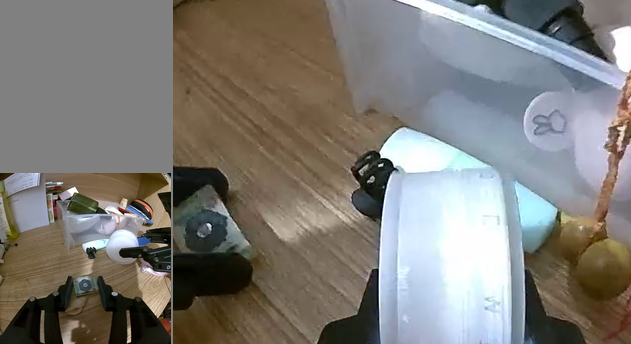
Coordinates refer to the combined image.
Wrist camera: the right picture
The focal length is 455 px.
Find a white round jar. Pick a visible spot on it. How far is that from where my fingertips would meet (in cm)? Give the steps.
Where the fingertips would meet: at (450, 297), depth ≈ 12.9 cm
White round jar: at (454, 273), depth ≈ 9.3 cm
Forward = object depth - fingertip depth = 9.3 - 12.9 = -3.6 cm
Right of the fingertips ≈ 0.1 cm
Down from the fingertips ≈ -1.5 cm
Total distance = sqrt(forward^2 + right^2 + down^2) = sqrt((-3.6)^2 + 0.1^2 + (-1.5)^2) = 3.9 cm
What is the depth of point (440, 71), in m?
0.151
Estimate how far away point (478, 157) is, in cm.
17.8
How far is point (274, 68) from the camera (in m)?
0.231
